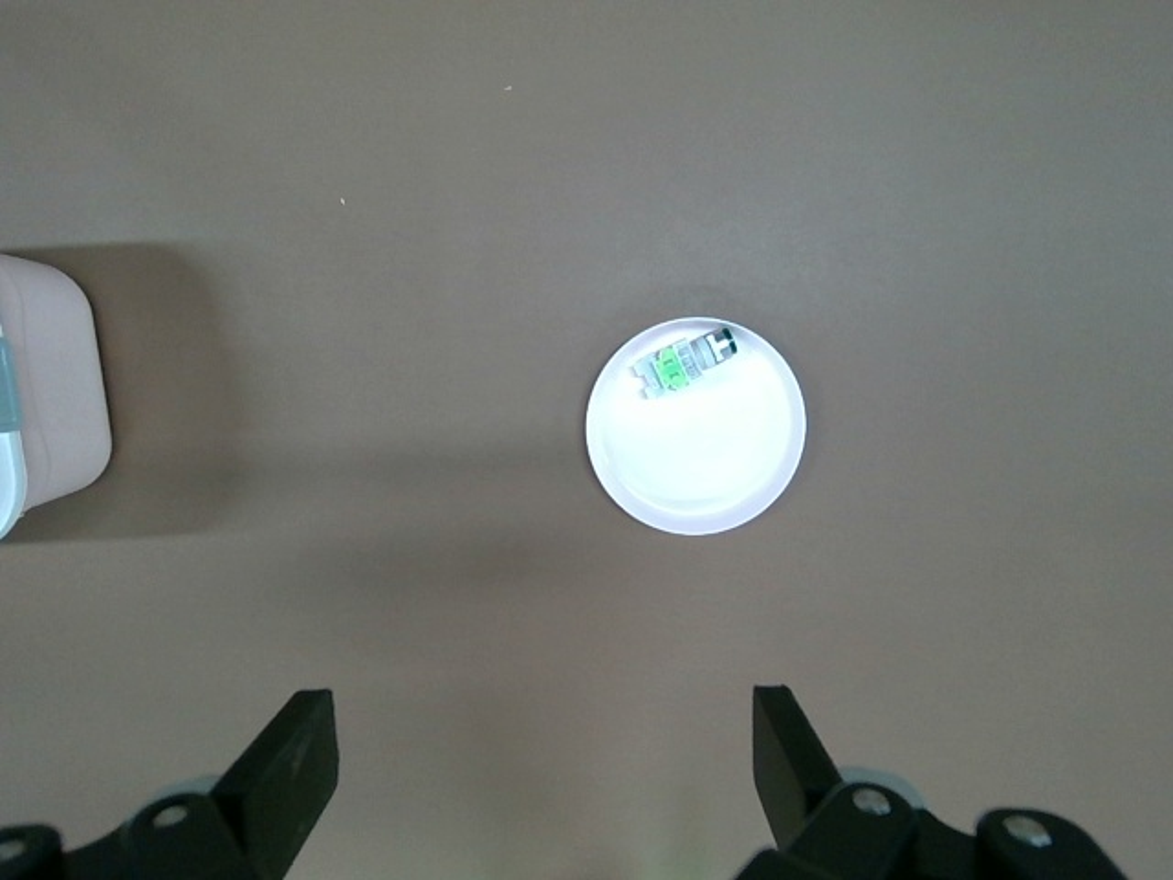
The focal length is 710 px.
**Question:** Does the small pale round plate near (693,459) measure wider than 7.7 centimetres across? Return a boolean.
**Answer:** true

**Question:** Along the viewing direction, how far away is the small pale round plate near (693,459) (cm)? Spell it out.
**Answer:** sixty-two centimetres

